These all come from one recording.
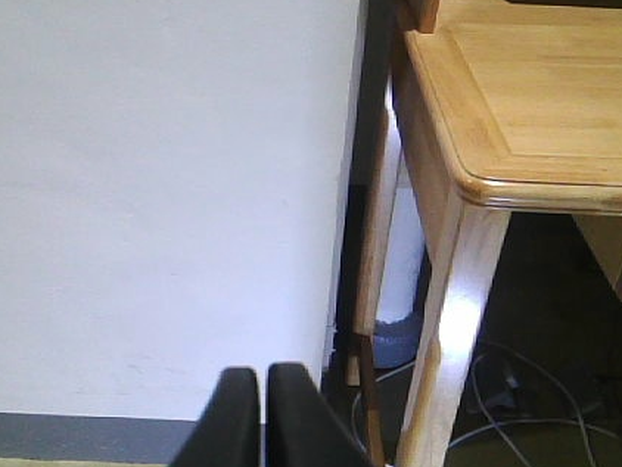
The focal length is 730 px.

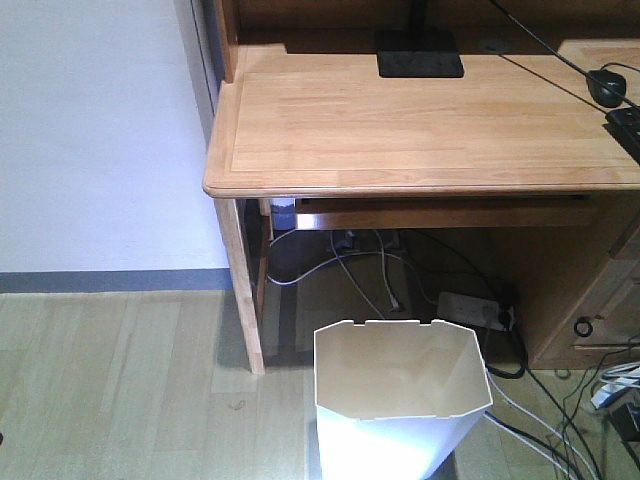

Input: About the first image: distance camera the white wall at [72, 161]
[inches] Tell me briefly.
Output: 33.5 inches or so.
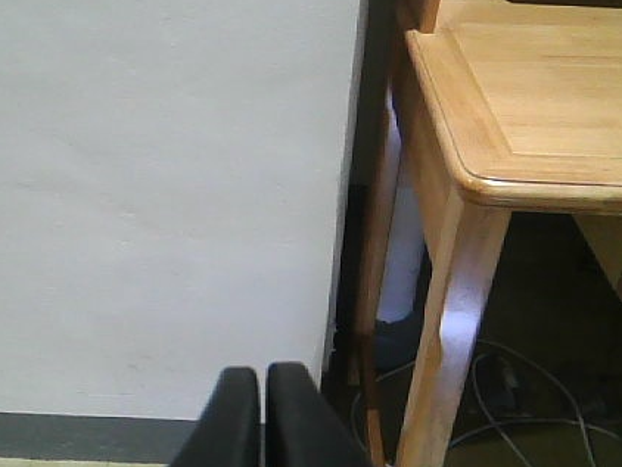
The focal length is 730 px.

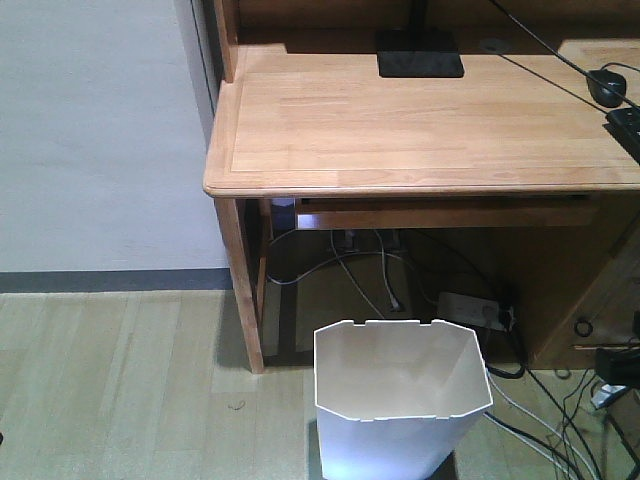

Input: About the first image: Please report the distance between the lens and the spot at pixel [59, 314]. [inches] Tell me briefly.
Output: Close to 39.0 inches.
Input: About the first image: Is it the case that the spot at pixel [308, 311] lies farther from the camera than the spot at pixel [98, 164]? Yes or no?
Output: yes
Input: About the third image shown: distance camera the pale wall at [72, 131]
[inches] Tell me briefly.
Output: 32.6 inches or so.
